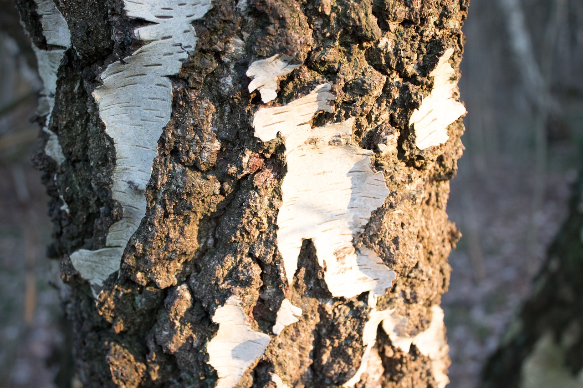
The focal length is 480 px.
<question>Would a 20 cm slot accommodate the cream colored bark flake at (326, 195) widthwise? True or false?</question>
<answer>True</answer>
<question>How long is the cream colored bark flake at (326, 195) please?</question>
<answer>~14.5 cm</answer>
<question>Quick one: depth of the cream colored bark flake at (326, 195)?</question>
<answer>~34.4 cm</answer>
